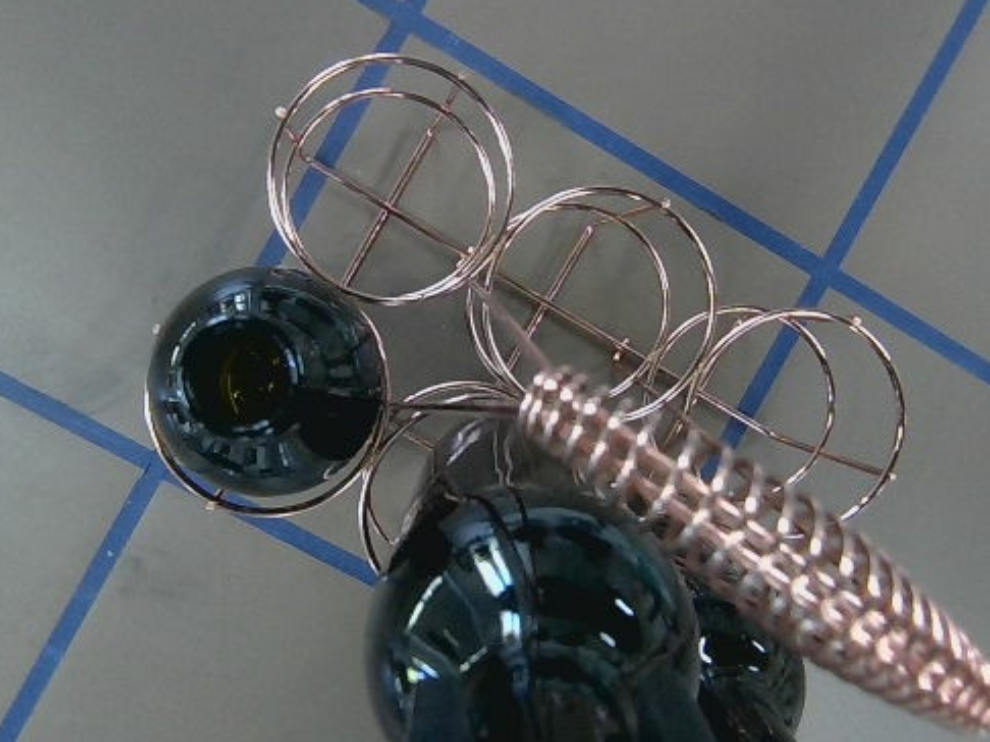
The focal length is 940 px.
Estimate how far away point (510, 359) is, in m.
0.448
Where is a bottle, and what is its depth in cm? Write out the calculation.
Position in the image: (267, 378)
Endpoints: (158, 338), (372, 439)
Apparent size = sqrt((372 - 158)**2 + (439 - 338)**2) = 237 px
Actual size ~ 7.2 cm
Depth = focal length * actual size / apparent size = 940 * 7.2 / 237 = 28.6 cm
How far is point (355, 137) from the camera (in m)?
0.436
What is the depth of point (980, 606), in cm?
48.6
